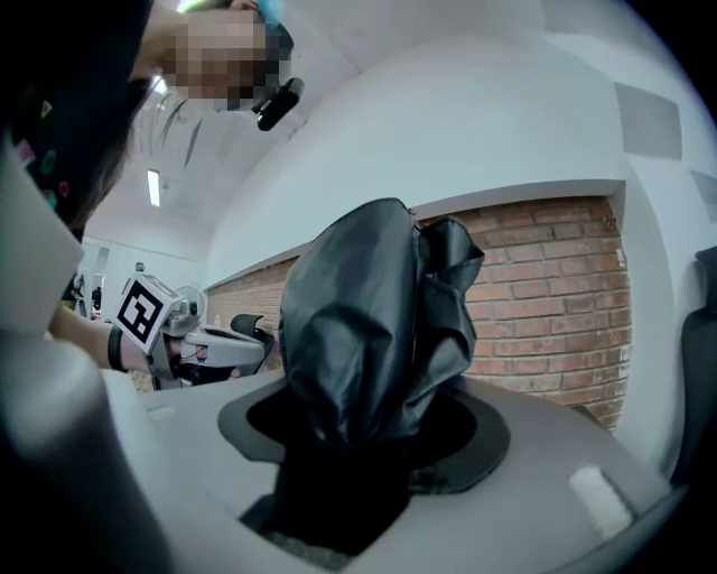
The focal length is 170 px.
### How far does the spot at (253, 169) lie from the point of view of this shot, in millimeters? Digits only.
1853

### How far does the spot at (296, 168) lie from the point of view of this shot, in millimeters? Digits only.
1024

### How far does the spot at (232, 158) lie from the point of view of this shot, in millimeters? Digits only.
1684

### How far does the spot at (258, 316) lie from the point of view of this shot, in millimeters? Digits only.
1032

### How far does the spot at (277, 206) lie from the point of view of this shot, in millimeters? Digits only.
1076

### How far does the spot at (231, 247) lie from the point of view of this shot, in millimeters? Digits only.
1666

